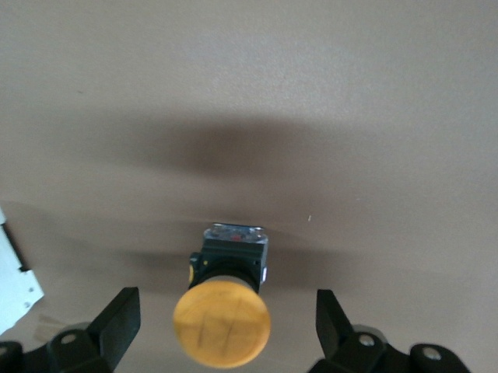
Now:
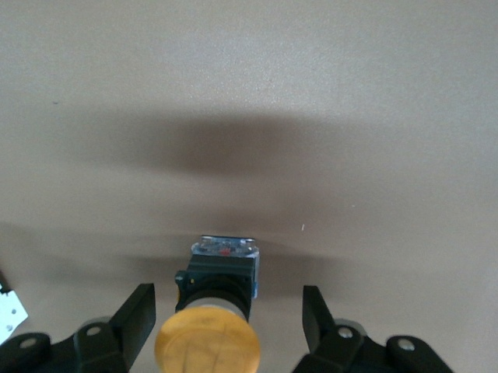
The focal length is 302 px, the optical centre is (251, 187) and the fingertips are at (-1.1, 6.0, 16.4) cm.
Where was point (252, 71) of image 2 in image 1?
[267, 68]
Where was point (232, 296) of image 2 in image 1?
[243, 276]
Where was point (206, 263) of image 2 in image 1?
[218, 247]
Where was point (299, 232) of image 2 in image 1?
[305, 223]
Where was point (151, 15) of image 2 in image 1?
[174, 12]
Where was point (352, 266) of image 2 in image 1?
[355, 257]
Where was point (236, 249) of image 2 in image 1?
[246, 236]
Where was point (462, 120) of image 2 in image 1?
[464, 121]
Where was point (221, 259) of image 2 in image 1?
[232, 244]
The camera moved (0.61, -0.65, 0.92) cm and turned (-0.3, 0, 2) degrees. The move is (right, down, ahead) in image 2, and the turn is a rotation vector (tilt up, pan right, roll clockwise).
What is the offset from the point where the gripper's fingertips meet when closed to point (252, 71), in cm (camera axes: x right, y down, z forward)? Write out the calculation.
In image 1: (267, 68)
Lens distortion: small
With the camera's turn undone = (267, 68) rotated by (0.3, 0, -2) degrees = (263, 66)
Parallax in x = 263 − 252 = 11 px
Pixels from centre = 263 − 251 = 12 px
Depth = (focal length × move right − pixels from centre × move ahead) ÷ parallax = (302 × 0.61 − 12 × 0.92) ÷ 11 = (184.22 − 11.04) ÷ 11 = 173.18 ÷ 11 = 15.7 cm
Right of the camera = (x − centre x) × depth ÷ focal length = (252 − 251) × 15.7 ÷ 302 = 0.1 cm
Down from the camera = (y − centre y) × depth ÷ focal length = (71 − 187) × 15.7 ÷ 302 = -6.0 cm
From the fingertips = (right, down, depth) − fingertips = (0.1, -6.0, 15.7) − (-1.1, 6.0, 16.4) = (1.2, -12.0, -0.7) cm
Between the fingers? no
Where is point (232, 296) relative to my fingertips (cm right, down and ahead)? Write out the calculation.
In image 1: (243, 276)
Lens distortion: small
With the camera's turn undone = (243, 276) rotated by (0.3, 0, -2) degrees = (246, 275)
Parallax in y = 275 − 296 = -21 px
Pixels from centre = 275 − 187 = 88 px
Depth = (focal length × move down − pixels from centre × move ahead) ÷ parallax = (302 × (-0.65) − 88 × 0.92) ÷ (-21) = (-196.3 − 80.96) ÷ (-21) = -277.26 ÷ (-21) = 13.2 cm
Right of the camera = (x − centre x) × depth ÷ focal length = (232 − 251) × 13.2 ÷ 302 = -0.8 cm
Down from the camera = (y − centre y) × depth ÷ focal length = (296 − 187) × 13.2 ÷ 302 = 4.8 cm
From the fingertips = (right, down, depth) − fingertips = (-0.8, 4.8, 13.2) − (-1.1, 6.0, 16.4) = (0.3, -1.2, -3.2) cm
Between the fingers? maybe
